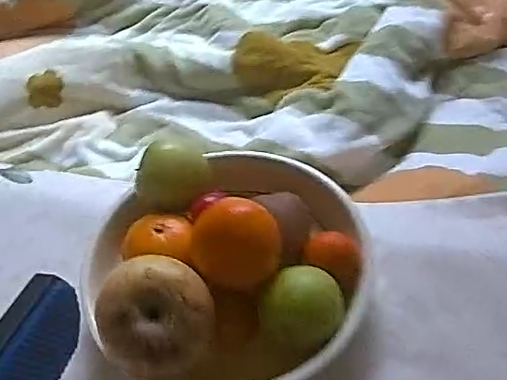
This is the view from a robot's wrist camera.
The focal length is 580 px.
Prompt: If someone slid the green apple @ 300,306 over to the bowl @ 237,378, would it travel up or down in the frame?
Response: down

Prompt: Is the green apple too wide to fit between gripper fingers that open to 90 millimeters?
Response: No.

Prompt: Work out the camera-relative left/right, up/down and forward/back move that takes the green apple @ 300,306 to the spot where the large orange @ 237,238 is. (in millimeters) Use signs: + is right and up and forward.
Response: [-38, +39, +9]

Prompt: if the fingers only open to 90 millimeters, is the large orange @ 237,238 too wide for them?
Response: No.

